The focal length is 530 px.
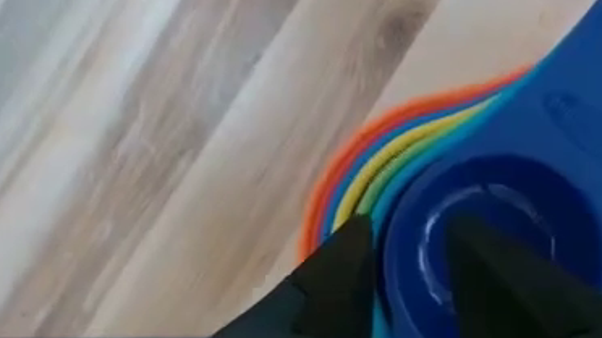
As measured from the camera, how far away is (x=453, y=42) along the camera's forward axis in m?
0.19

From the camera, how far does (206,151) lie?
19.3 cm

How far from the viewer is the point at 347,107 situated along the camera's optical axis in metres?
0.19

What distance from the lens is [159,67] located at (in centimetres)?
19.2

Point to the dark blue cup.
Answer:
[549,172]

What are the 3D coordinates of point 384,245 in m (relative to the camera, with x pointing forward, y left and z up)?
(0.119, -0.019, -0.017)

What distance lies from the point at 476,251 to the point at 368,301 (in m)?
0.02

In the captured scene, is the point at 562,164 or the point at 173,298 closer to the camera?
the point at 562,164

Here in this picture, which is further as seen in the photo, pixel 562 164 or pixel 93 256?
pixel 93 256

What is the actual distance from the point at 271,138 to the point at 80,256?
7.8 centimetres

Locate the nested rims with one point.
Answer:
(364, 198)

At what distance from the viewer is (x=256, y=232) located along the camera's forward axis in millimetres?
193

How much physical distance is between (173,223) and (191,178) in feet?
0.06

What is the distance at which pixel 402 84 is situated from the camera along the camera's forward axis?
191mm

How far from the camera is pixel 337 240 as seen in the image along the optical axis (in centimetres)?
9.1

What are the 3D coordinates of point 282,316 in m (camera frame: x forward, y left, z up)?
(0.065, 0.002, -0.018)

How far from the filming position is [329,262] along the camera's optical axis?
81 millimetres

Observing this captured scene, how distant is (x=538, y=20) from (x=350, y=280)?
160 mm
